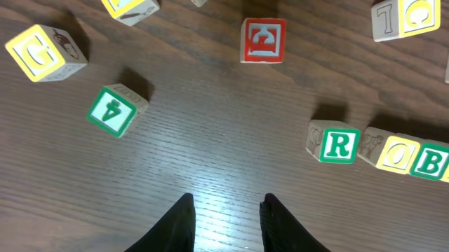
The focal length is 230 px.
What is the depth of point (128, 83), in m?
0.195
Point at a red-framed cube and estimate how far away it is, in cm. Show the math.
Location: (262, 42)
Edges: (240, 40), (284, 40)
Span in pixels = 284 - 240 = 44 px
True span ≈ 3.1 cm
Depth = focal length · true span / span in pixels = 230 · 3.1 / 44 = 16.2 cm
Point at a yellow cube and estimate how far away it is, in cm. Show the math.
Location: (45, 52)
Edges: (22, 70), (71, 37)
Span in pixels = √((71 - 22)² + (70 - 37)²) = 59 px
True span ≈ 4.2 cm
Depth = focal length · true span / span in pixels = 230 · 4.2 / 59 = 16.4 cm
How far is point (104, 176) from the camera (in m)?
0.216
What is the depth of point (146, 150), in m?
0.211
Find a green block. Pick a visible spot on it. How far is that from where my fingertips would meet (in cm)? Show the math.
Where the fingertips would meet: pixel (223, 206), depth ≈ 9.5 cm
Green block: pixel (340, 138), depth ≈ 18.3 cm
Forward = object depth - fingertip depth = 18.3 - 9.5 = 8.8 cm
Right of the fingertips ≈ 9.3 cm
Down from the fingertips ≈ -2.4 cm
Total distance = √(forward² + right² + down²) = √(8.8² + 9.3² + (-2.4)²) = 13.0 cm
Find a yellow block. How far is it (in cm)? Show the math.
Location: (401, 149)
Edges: (392, 171), (405, 138)
Span in pixels = √((405 - 392)² + (171 - 138)²) = 35 px
True span ≈ 2.9 cm
Depth = focal length · true span / span in pixels = 230 · 2.9 / 35 = 19.1 cm
